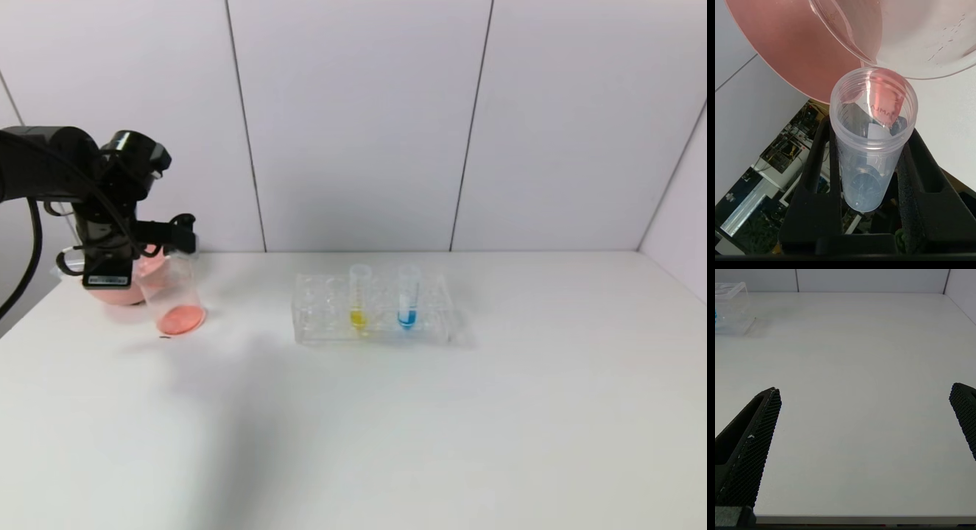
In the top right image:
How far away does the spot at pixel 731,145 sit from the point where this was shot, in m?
About 0.516 metres.
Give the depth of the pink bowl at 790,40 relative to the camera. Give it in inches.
Approximately 10.1 inches.
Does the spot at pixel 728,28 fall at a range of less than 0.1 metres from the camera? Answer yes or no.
no
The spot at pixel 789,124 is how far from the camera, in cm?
Roughly 266.8 centimetres.
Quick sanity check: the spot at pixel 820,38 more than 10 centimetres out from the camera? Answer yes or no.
yes
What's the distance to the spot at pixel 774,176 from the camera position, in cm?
Approximately 251.7 centimetres.
